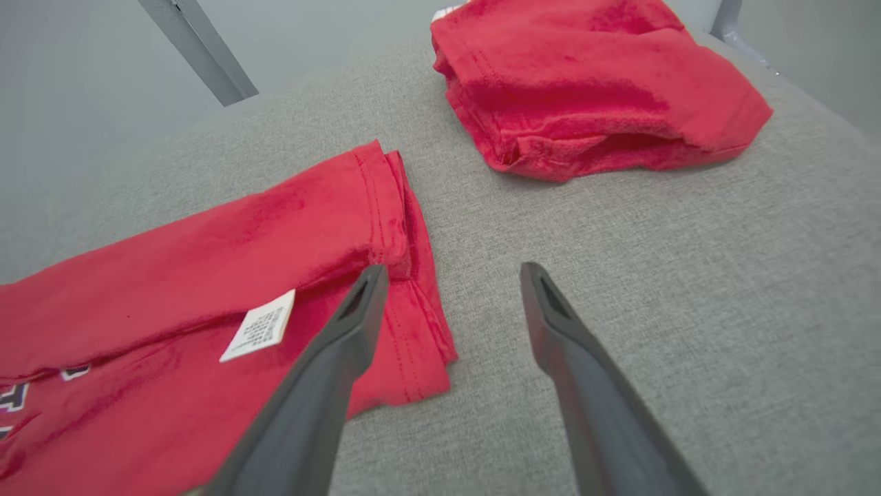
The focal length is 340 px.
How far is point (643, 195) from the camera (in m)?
0.176
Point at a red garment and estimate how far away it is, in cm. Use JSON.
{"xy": [588, 91], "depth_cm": 17.2}
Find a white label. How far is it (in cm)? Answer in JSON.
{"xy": [261, 329], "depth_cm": 14.1}
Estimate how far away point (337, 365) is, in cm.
7.5
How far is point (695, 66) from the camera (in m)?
0.171
